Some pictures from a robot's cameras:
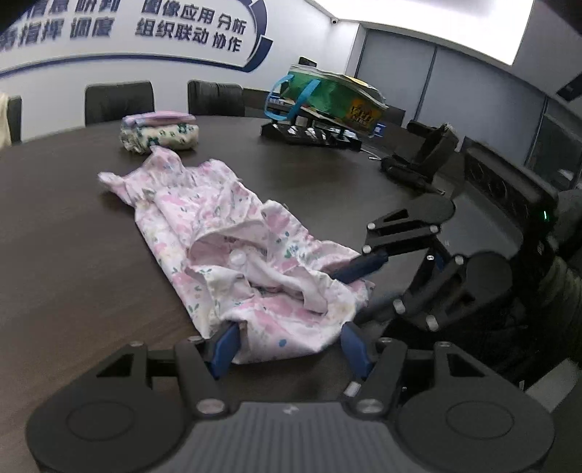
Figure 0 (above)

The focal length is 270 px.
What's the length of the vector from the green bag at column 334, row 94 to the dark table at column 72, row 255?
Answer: About 29.0 inches
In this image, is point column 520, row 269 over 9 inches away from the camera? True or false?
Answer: False
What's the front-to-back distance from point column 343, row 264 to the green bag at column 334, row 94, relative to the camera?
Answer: About 17.6 inches
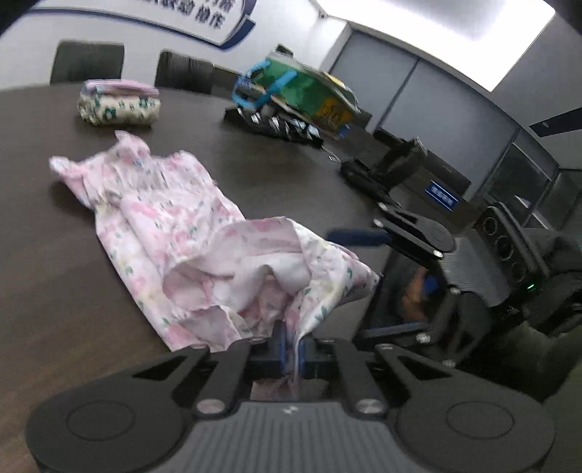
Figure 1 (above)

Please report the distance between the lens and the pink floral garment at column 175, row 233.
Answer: About 7.8 inches
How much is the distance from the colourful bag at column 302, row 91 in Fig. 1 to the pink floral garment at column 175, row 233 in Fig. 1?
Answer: About 25.0 inches
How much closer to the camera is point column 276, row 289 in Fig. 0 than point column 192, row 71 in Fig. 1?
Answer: 43.5 inches
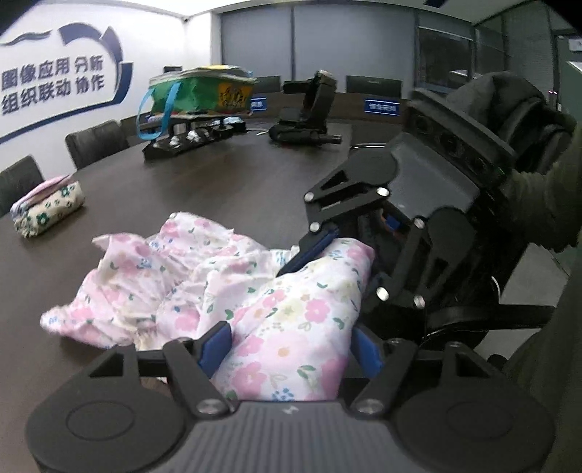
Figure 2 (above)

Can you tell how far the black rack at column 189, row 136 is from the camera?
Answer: About 30.0 inches
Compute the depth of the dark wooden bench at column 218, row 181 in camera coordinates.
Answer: About 18.4 inches
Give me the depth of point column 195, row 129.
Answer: About 31.2 inches
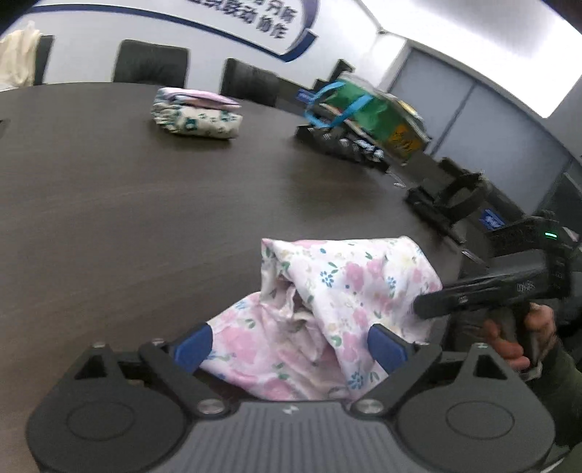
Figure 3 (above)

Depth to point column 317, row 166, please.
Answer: About 25.3 inches
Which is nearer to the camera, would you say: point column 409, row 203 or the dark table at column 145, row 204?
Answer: The dark table at column 145, row 204
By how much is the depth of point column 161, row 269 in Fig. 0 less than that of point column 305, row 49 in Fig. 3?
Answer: 80.7 inches
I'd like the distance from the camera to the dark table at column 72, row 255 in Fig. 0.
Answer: About 7.5 inches
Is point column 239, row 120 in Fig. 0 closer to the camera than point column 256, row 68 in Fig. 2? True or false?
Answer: True
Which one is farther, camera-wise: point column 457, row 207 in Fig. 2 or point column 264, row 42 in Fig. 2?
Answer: Point column 264, row 42 in Fig. 2
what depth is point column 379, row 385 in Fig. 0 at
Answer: About 2.8 inches
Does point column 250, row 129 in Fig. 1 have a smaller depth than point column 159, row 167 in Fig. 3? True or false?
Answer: False
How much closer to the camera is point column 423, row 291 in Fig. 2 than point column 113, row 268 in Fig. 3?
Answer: 1.1 inches
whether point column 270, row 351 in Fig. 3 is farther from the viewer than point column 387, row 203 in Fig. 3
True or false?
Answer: False
